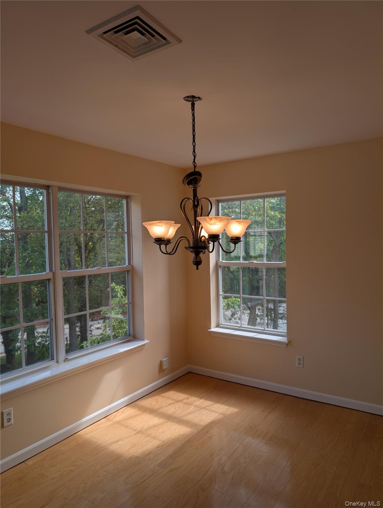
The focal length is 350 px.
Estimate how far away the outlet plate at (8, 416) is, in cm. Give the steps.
Edges: (7, 409), (7, 426)
Real size ≈ 12.1 cm
Size in pixels = 426 - 409 = 17 px
Distance = focal length * real size / size in pixels = 350 * 12.1 / 17 = 249.1 cm
